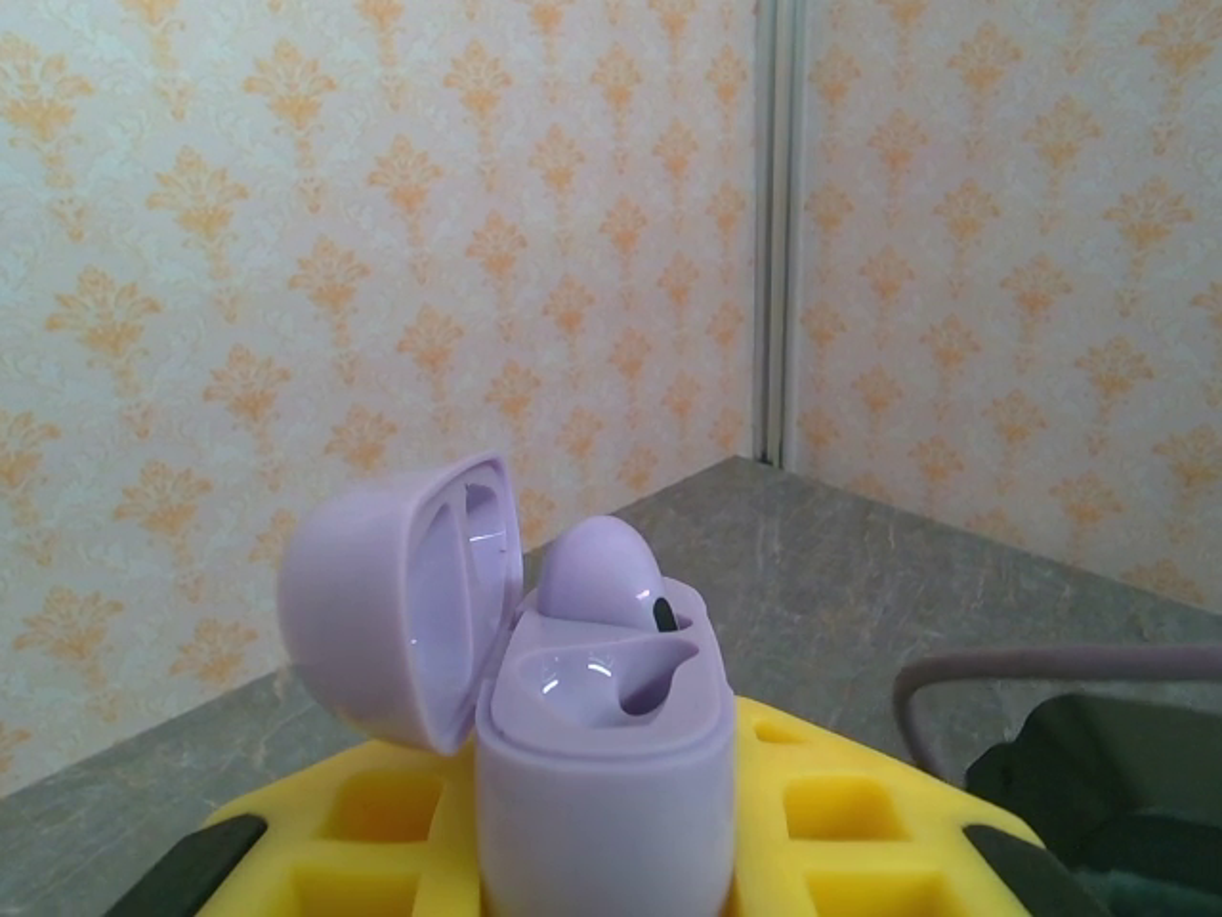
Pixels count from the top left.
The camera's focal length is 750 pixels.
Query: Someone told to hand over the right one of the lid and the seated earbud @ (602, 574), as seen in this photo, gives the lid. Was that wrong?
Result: yes
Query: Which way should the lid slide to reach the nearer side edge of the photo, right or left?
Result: left
